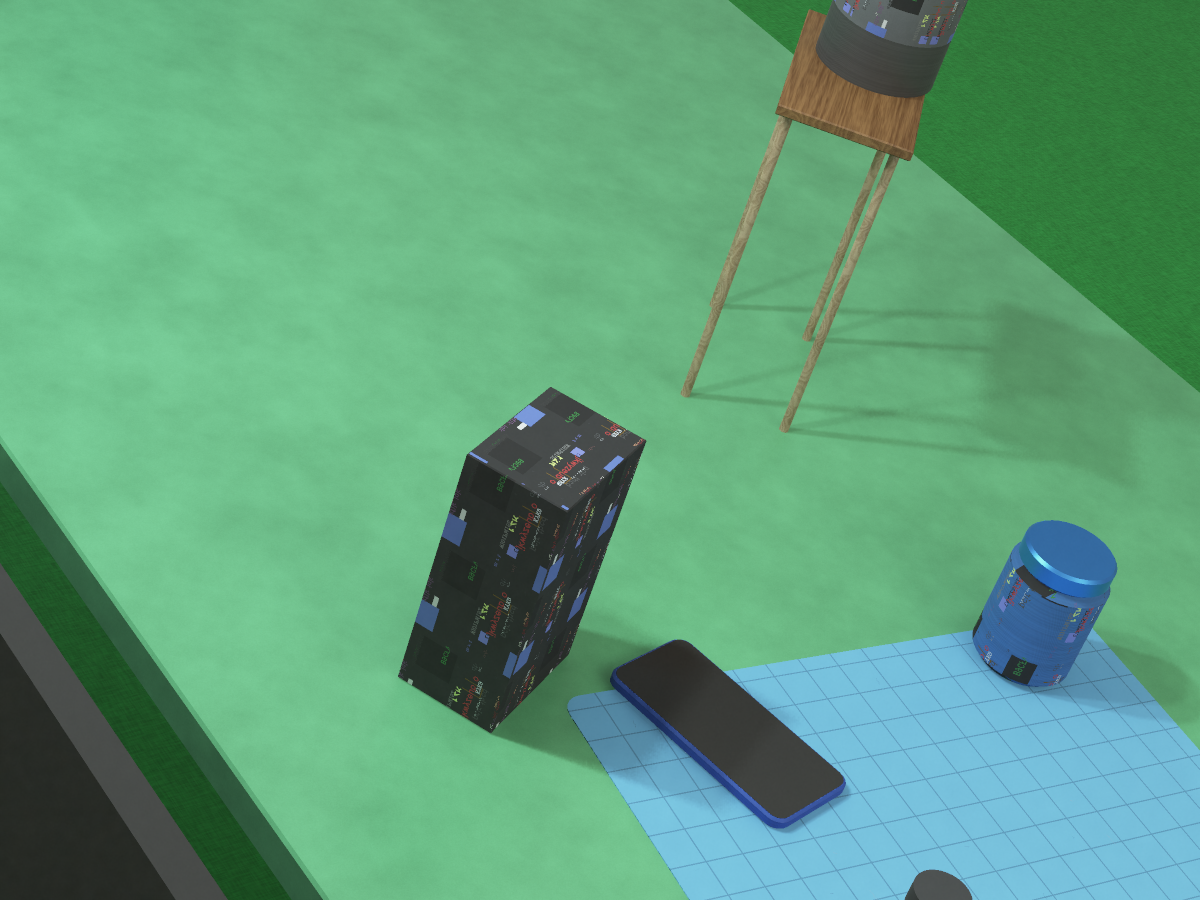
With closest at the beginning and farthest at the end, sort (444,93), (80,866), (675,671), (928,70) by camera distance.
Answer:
(80,866) < (675,671) < (928,70) < (444,93)

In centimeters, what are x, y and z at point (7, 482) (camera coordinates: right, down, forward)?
(-37.3, 2.0, 147.8)

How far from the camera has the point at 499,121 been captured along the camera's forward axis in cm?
198.8

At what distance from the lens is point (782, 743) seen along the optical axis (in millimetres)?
1440

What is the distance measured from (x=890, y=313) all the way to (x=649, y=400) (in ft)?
0.961

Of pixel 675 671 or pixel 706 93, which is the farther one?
pixel 706 93

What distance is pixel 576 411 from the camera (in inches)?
53.87

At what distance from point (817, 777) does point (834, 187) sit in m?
0.774

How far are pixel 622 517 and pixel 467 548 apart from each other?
10.77 inches

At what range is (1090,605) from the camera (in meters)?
1.525

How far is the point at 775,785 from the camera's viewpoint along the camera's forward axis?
1.408m

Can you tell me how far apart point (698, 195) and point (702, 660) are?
610 millimetres

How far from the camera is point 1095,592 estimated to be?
152.1cm

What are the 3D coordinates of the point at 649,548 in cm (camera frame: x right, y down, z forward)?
(3.3, 6.6, 157.4)

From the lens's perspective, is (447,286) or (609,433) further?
(447,286)

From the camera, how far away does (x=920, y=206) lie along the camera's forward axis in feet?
6.826

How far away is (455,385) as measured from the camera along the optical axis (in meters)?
1.662
